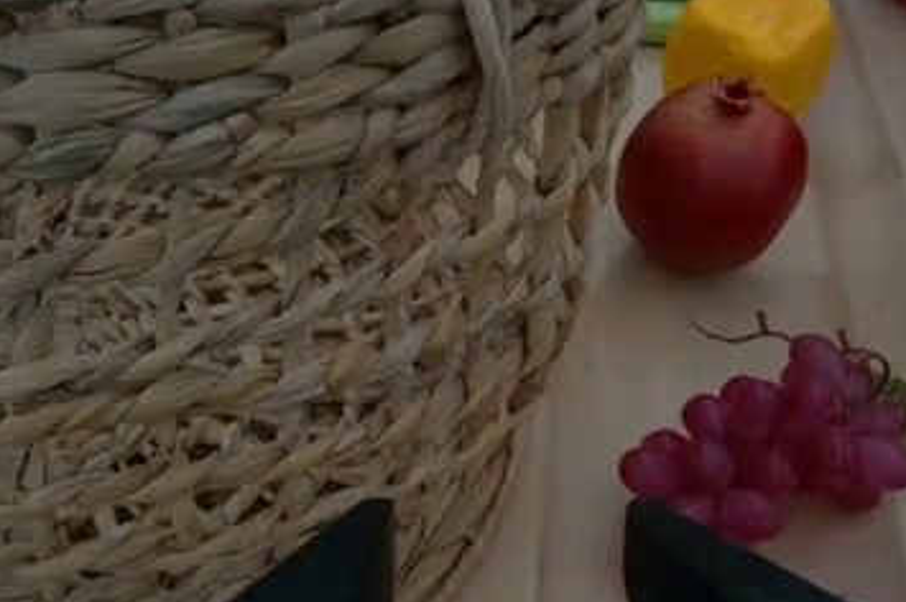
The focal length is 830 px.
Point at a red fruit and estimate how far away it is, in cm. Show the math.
Pixel: (715, 154)
Endpoints: (655, 261), (760, 96)
Apparent span = √((760 - 655)² + (261 - 96)²) = 196 px
Physical span ≈ 8.1 cm
Depth = focal length × physical span / apparent span = 830 × 8.1 / 196 = 34.3 cm
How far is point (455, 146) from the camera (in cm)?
17.2
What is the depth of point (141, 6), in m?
0.135
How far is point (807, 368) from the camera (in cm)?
31.2
